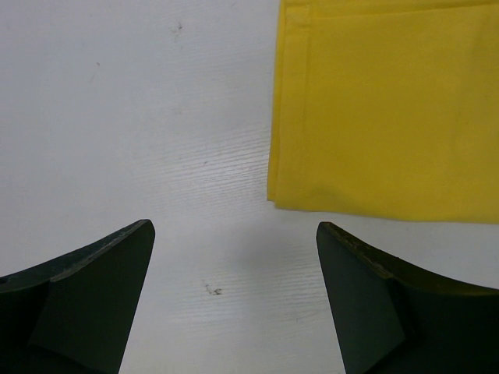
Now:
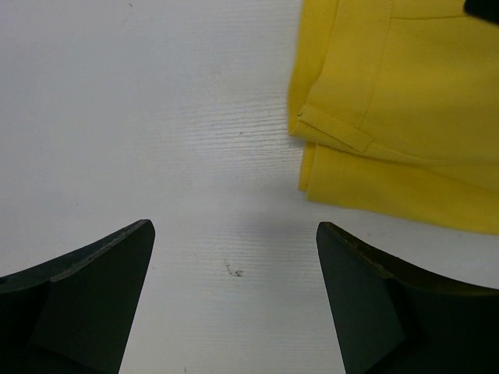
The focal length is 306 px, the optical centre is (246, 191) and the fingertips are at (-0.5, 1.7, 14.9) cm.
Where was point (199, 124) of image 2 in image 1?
[167, 159]
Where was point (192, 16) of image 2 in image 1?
[153, 68]
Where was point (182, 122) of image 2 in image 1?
[152, 159]
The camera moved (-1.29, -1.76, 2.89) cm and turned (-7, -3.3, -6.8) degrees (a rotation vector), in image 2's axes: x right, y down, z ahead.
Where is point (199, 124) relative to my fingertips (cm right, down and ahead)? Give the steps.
Match in image 1: (167, 159)
Lens distortion: small
With the camera's turn undone = (167, 159) rotated by (7, 3.3, 6.8) degrees = (191, 113)
Parallax in y = 113 - 124 = -11 px
Pixels from centre = 113 - 191 = -78 px
Depth = (focal length · move down - pixels from centre · move ahead) / parallax = (306 · (-1.76) - (-78) · 2.89) / (-11) = (-538.56 - (-225.42)) / (-11) = -313.14 / (-11) = 28.5 cm
Right of the camera = (x - centre x) · depth / focal length = (199 - 246) · 28.5 / 306 = -4.4 cm
Down from the camera = (y - centre y) · depth / focal length = (124 - 191) · 28.5 / 306 = -6.2 cm
Offset = (right, down, depth) - fingertips = (-4.4, -6.2, 28.5) - (-0.5, 1.7, 14.9) = (-3.9, -7.9, 13.6) cm
Between the fingers? no
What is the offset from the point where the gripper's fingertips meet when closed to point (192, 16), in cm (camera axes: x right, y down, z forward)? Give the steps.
Match in image 1: (153, 68)
Lens distortion: small
With the camera's turn undone = (153, 68) rotated by (7, 3.3, 6.8) degrees = (185, 15)
Parallax in x = 185 - 192 = -7 px, too small to triangulate
Depth ≈ 27.3 cm
Right of the camera ≈ -4.8 cm
Down from the camera ≈ -15.8 cm
Offset = (right, down, depth) - fingertips = (-4.8, -15.8, 27.3) - (-0.5, 1.7, 14.9) = (-4.3, -17.5, 12.4) cm
Between the fingers? no
